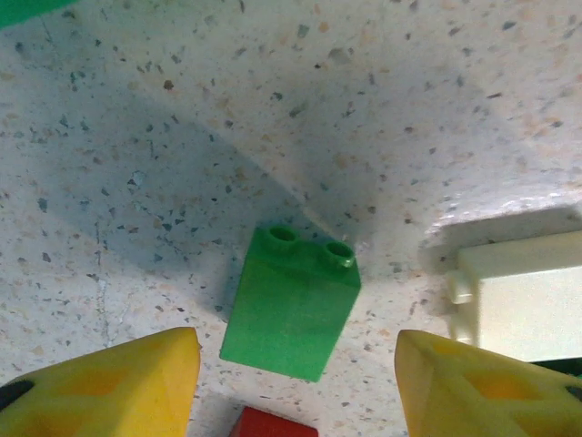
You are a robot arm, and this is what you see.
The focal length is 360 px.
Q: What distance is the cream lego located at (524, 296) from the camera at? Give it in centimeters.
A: 9.1
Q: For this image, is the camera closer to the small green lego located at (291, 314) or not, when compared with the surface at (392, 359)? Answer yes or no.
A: yes
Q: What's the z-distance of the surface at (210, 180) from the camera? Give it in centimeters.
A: 9.9
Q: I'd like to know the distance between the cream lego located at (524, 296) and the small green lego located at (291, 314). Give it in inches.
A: 2.4
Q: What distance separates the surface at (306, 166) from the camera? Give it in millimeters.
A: 95
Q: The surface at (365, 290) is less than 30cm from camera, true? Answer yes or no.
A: yes
